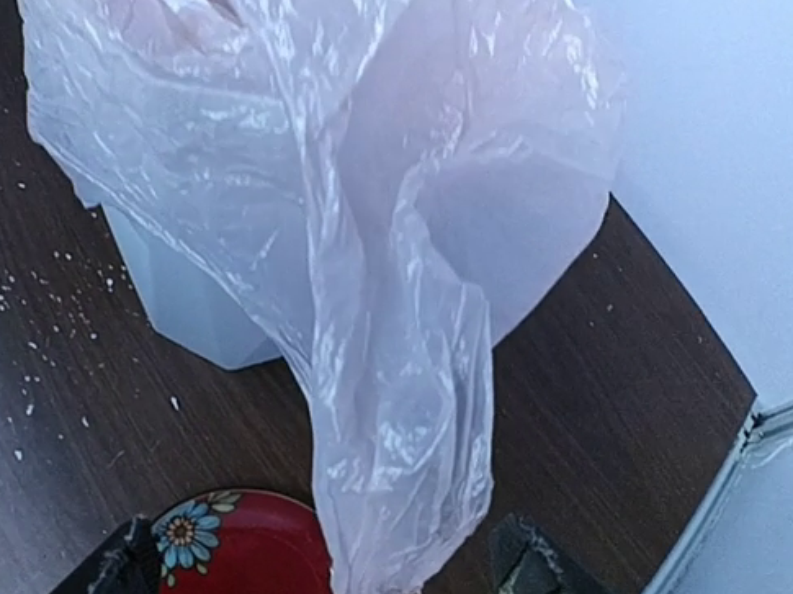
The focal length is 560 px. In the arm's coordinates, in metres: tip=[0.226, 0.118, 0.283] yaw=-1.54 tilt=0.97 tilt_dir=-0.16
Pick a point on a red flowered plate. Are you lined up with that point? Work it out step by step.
Red flowered plate: at (244, 573)
Going straight down, the gripper lands at: (221, 548)
Offset right in the picture ≈ 0.015 m
Offset up in the picture ≈ -0.016 m
Picture right, in the arm's axes = (cos(yaw), sin(yaw)) = (cos(-1.54), sin(-1.54)) = (0.031, -1.000)
Picture up, in the arm's axes = (-sin(yaw), cos(yaw)) = (1.000, 0.031)
Move = offset right * picture right + offset up * picture up = 0.015 * (0.031, -1.000) + (-0.016) * (1.000, 0.031) = (-0.016, -0.015) m
Goal = tip + move = (0.226, 0.118) + (-0.016, -0.015) = (0.210, 0.103) m
Distance to move = sqrt((-0.016)^2 + (-0.015)^2) = 0.022 m
Lined up (within 0.02 m)? 0.022 >= 0.02, so no
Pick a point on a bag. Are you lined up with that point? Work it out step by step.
Bag: at (365, 123)
Going straight down, the gripper lands at: (221, 548)
Offset right in the picture ≈ -0.001 m
Offset up in the picture ≈ 0.072 m
Picture right, in the arm's axes = (cos(yaw), sin(yaw)) = (cos(-1.54), sin(-1.54)) = (0.031, -1.000)
Picture up, in the arm's axes = (-sin(yaw), cos(yaw)) = (1.000, 0.031)
Move = offset right * picture right + offset up * picture up = -0.001 * (0.031, -1.000) + 0.072 * (1.000, 0.031) = (0.072, 0.003) m
Goal = tip + move = (0.226, 0.118) + (0.072, 0.003) = (0.298, 0.121) m
Distance to move = sqrt(0.072^2 + 0.003^2) = 0.072 m
Lined up (within 0.02 m)? 0.072 >= 0.02, so no
